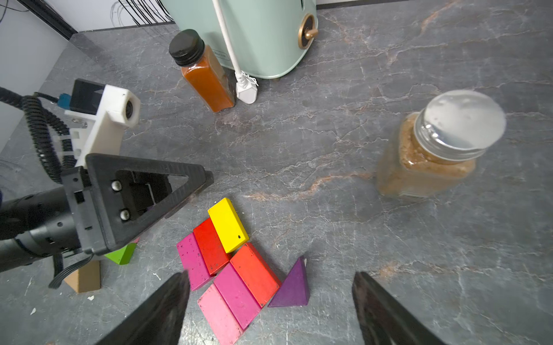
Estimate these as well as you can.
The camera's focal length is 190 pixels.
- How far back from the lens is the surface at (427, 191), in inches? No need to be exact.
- 7in
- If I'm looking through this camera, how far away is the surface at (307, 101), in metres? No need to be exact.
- 0.29m
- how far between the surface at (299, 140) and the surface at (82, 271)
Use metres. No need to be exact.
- 0.36m
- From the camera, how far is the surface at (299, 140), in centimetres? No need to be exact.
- 27cm
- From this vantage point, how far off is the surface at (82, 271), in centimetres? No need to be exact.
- 28cm
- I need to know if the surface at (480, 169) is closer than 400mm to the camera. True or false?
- True
